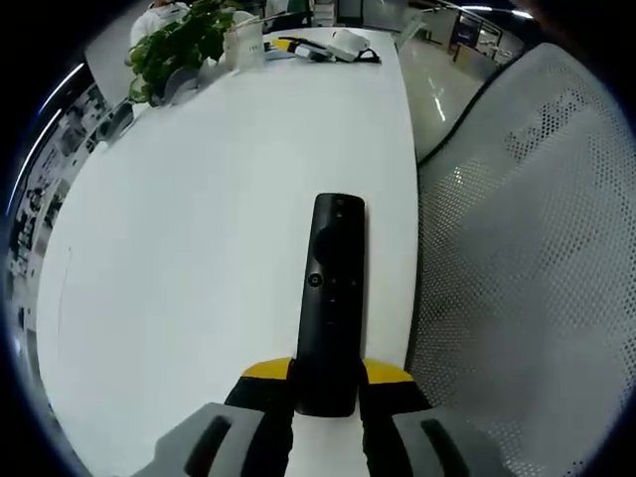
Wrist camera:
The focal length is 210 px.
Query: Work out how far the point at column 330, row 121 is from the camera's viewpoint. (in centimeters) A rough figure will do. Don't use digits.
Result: twenty-one centimetres
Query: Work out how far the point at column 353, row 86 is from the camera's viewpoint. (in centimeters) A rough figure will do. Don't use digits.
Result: twenty-five centimetres
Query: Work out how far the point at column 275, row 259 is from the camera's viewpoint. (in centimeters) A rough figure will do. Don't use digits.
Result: fifteen centimetres
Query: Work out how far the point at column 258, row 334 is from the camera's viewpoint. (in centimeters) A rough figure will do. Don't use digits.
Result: thirteen centimetres
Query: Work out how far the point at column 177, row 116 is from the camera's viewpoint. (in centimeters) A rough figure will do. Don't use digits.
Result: twenty-six centimetres
